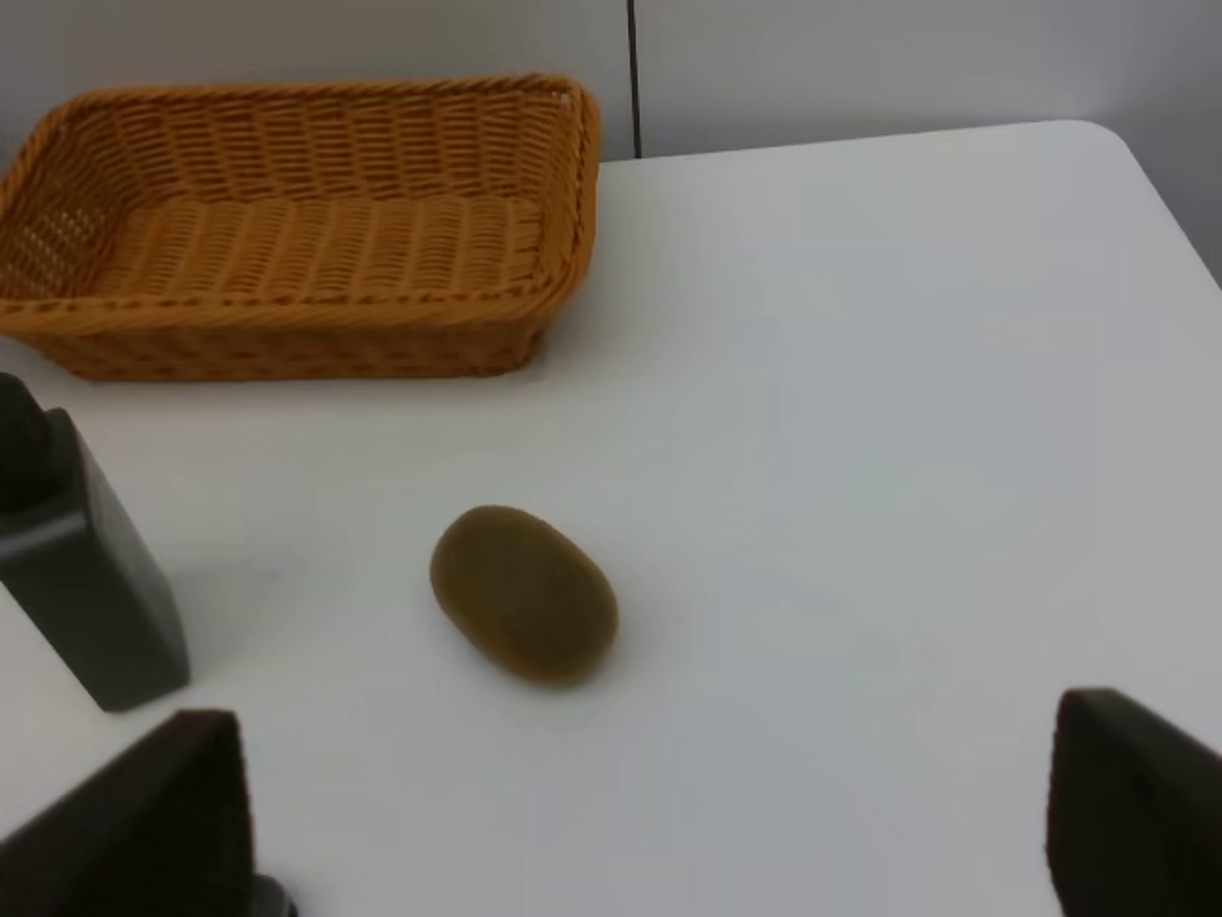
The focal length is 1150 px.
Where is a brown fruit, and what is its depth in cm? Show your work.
Pixel: (524, 593)
Endpoints: (448, 527), (602, 664)
Span in the image = sqrt((602 - 448)^2 + (664 - 527)^2) = 206 px
Actual span: about 8.2 cm
Distance from the camera = focal length * actual span / span in the image = 1150 * 8.2 / 206 = 45.8 cm
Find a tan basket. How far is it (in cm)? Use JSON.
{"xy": [285, 354], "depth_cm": 54.6}
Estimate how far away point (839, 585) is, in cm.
46.5
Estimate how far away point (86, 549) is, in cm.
38.0
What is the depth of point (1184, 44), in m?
0.677
